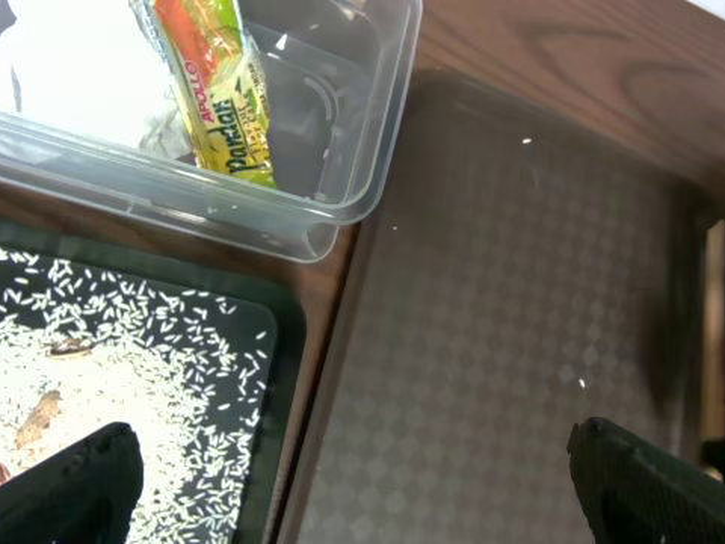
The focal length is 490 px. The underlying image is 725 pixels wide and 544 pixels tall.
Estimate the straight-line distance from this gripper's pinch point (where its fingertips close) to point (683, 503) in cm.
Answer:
5.4

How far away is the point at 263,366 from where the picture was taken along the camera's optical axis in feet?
0.953

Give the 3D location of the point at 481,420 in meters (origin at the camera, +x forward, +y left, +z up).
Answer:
(0.329, -0.079, -0.099)

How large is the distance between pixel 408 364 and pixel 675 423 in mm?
222

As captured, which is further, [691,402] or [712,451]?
[691,402]

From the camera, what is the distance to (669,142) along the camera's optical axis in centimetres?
41.6

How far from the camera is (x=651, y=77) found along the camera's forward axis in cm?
42.0

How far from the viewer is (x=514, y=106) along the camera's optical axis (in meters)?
0.365

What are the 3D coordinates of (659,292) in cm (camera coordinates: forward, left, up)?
(38.7, -23.2, -1.6)

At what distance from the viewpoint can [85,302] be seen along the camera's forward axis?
266mm

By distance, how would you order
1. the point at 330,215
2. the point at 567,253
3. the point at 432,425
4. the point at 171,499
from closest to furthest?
1. the point at 330,215
2. the point at 171,499
3. the point at 432,425
4. the point at 567,253

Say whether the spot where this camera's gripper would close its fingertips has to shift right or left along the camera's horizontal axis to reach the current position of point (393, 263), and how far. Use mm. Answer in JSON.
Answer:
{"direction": "right", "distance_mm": 23}

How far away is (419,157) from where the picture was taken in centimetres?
34.0

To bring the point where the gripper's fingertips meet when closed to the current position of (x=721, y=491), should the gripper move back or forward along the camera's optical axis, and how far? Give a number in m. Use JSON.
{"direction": "back", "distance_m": 0.030}

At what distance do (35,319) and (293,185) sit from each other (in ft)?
0.534

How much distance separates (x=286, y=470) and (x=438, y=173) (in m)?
0.217

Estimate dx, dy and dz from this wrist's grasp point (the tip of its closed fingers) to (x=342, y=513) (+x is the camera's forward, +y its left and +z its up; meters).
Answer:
(0.198, 0.010, -0.111)

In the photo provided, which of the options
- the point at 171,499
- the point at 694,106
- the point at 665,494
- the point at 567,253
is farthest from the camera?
the point at 694,106

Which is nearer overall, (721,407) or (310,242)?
(310,242)

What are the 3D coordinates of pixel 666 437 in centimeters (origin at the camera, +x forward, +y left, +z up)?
(37.0, -22.8, -12.4)

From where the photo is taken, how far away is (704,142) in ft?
1.405

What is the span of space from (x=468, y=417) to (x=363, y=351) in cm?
8.6

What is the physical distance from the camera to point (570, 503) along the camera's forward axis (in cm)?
34.0

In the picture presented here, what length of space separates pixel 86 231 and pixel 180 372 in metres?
0.095

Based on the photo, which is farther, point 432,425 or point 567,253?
point 567,253

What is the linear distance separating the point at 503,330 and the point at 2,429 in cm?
30.2

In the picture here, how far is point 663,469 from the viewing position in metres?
0.072
